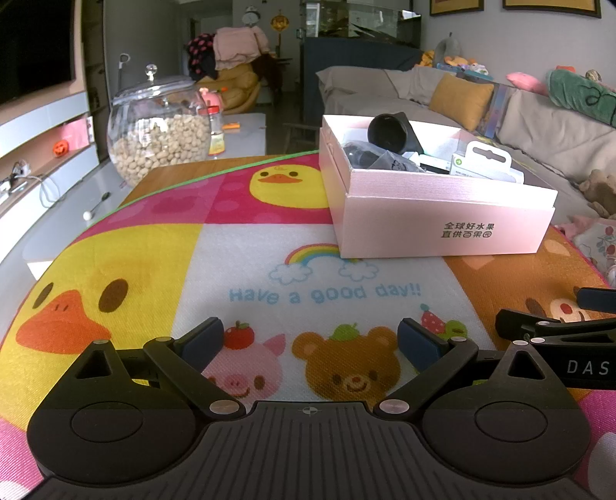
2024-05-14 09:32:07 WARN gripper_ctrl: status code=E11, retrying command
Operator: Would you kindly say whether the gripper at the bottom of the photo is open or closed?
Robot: The gripper is open, with a clear gap between its two fingers.
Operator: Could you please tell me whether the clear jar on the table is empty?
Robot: No, the clear jar has many pale pieces in it.
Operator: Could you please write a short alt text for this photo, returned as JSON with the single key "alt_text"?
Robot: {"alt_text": "A black robot gripper over a colourful cartoon tablecloth, with a pink box and a clear jar on the table and a sofa in the background."}
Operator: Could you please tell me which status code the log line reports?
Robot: Status code E11
Operator: From where this photo was taken, how far away is the point near column 485, row 164, in centimetres?
Robot: Approximately 20.2 centimetres.
Operator: camera-to-spot at pixel column 429, row 59 minus camera-to-pink cardboard box near column 443, row 227, in centimetres?
Robot: Approximately 155.2 centimetres.
